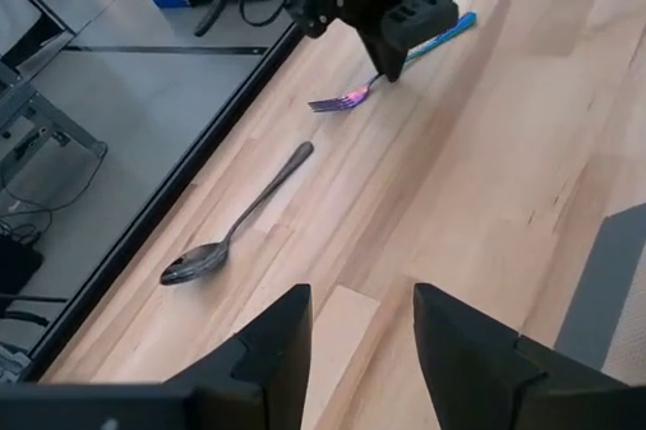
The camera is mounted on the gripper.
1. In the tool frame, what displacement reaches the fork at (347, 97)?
0.4 inches to the right; 1.6 inches up; 15.6 inches forward
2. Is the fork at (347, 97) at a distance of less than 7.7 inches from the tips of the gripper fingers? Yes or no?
no
